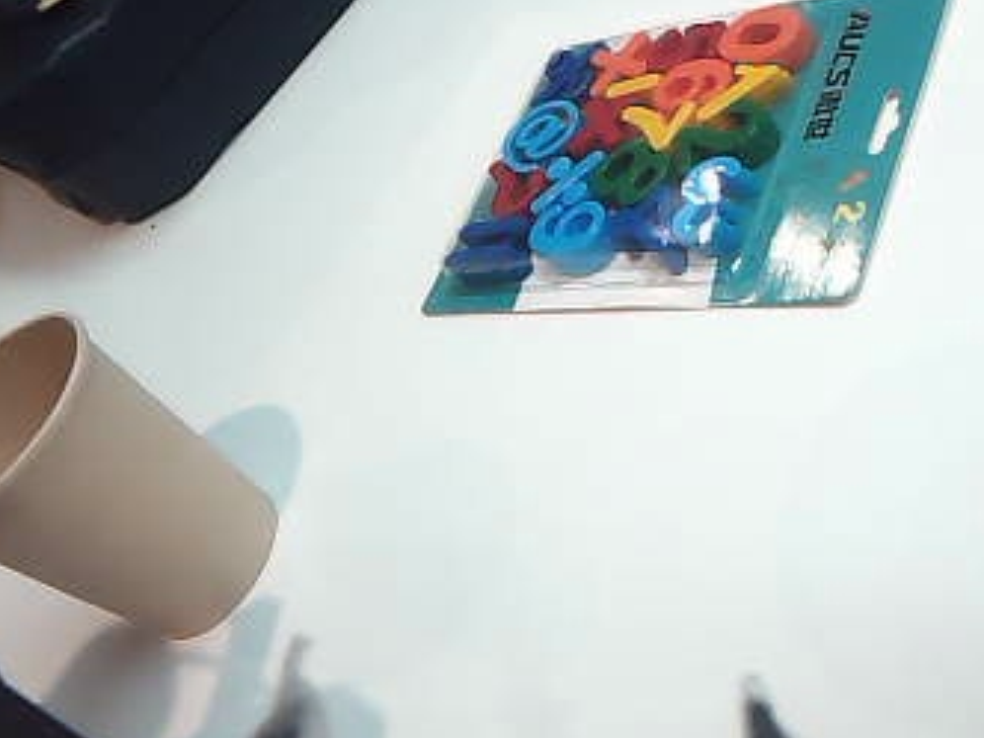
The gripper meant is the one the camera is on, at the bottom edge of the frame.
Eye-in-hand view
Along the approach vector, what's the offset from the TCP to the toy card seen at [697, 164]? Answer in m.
Still 0.308 meters.
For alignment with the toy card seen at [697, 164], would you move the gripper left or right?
right
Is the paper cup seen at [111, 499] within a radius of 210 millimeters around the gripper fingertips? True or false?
False.
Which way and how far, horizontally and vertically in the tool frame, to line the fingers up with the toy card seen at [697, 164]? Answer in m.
Aligning the claw with the toy card seen at [697, 164] in the gripper's frame takes 0.017 meters to the right and 0.133 meters down.
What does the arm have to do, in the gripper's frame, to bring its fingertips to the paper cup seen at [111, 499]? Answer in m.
It's 0.152 meters to the left, 0.196 meters down and 0.222 meters forward.
